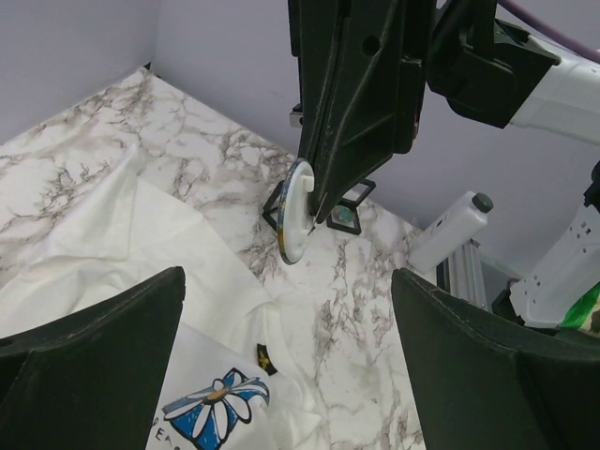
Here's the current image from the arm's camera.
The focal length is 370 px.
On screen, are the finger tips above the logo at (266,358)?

Yes.

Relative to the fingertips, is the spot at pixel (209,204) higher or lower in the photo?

The spot at pixel (209,204) is higher in the photo.

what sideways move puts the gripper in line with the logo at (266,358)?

About 38 mm left.

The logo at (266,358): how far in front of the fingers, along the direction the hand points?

Around 88 mm forward.

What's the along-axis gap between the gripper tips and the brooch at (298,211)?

Around 19 mm forward.

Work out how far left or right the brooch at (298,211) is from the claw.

It comes to 5 mm right.

